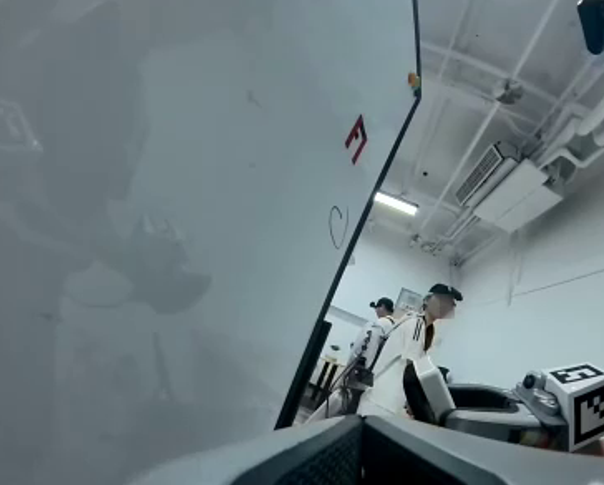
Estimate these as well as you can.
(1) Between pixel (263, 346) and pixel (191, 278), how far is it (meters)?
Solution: ~0.142 meters
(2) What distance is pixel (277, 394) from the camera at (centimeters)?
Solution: ~35.2 centimeters
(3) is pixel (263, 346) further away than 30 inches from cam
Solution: no
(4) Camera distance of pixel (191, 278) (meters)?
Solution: ~0.197 meters
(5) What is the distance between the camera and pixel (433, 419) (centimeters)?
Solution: ~17.3 centimeters
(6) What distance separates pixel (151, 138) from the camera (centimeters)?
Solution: ~15.1 centimeters
